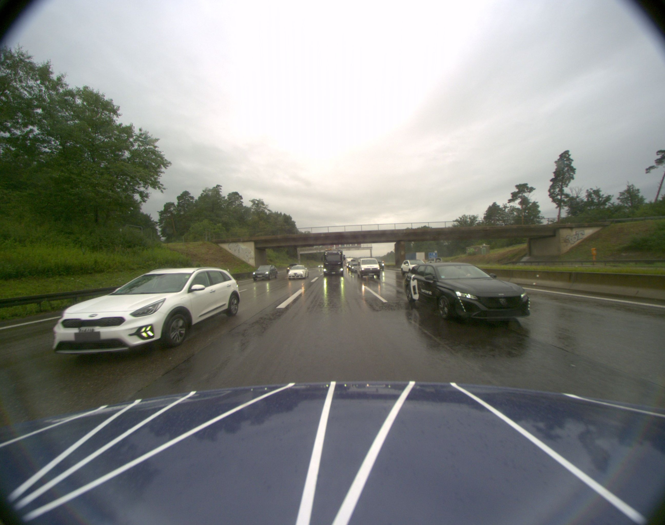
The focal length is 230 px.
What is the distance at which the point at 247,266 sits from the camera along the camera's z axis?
34.2 m

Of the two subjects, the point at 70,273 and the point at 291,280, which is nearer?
the point at 70,273

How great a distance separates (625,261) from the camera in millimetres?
26014

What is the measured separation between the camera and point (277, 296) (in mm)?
11904

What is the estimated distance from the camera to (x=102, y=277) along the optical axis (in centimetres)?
1401

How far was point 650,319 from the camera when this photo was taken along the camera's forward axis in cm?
755

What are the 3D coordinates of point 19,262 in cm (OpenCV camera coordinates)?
(-1512, -15, 1123)

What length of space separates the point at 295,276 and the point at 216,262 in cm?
1273

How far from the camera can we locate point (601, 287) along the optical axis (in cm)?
890

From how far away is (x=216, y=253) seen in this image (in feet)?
109

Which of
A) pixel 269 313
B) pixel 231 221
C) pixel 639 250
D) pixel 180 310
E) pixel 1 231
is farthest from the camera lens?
pixel 231 221

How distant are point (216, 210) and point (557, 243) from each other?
2997 inches

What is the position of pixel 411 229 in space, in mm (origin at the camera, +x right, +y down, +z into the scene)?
(12152, -5581, 36613)

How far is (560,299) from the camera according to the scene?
10.6 m

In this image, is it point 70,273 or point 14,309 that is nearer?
point 14,309

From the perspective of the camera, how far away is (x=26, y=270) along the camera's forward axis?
36.0 feet

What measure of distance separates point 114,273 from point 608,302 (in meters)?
24.9

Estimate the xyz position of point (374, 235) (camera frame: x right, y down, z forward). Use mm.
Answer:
(6593, -4831, 37836)

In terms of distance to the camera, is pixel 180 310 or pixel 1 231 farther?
pixel 1 231

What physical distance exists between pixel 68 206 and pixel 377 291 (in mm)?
25734

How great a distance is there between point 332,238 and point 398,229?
10.7 m

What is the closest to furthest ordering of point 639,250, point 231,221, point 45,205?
point 45,205, point 639,250, point 231,221

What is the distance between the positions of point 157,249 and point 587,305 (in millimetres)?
28686
